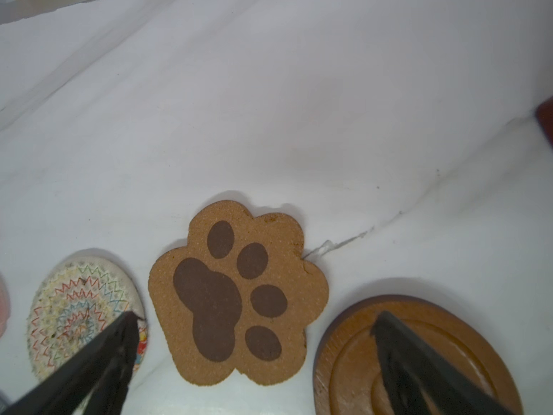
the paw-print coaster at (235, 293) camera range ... 16.6 centimetres
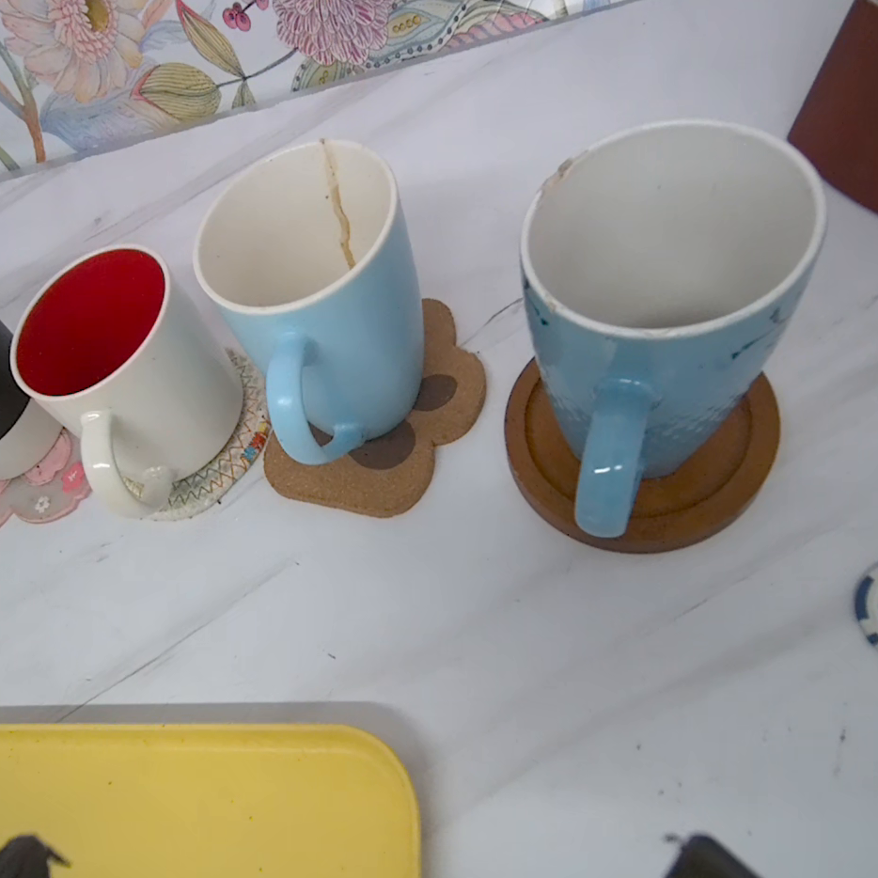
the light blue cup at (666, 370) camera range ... 18.1 centimetres
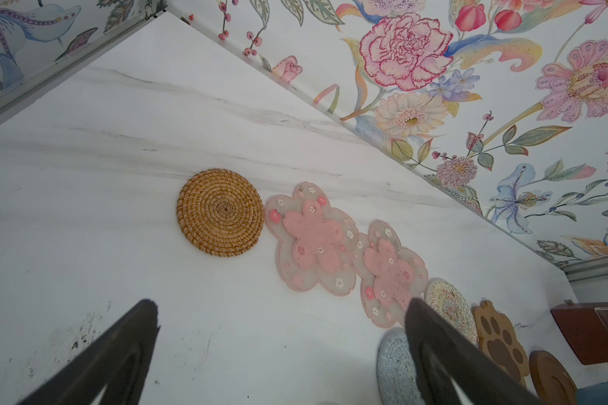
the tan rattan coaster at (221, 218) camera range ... 31.1 centimetres
